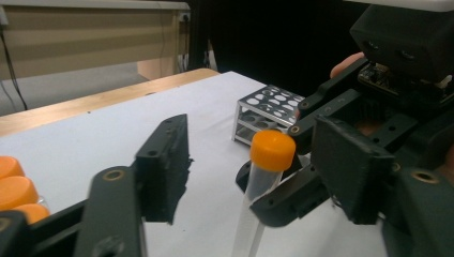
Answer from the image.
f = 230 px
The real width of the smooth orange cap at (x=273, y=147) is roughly 20 mm.
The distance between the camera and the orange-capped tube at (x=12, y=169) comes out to 126 mm.
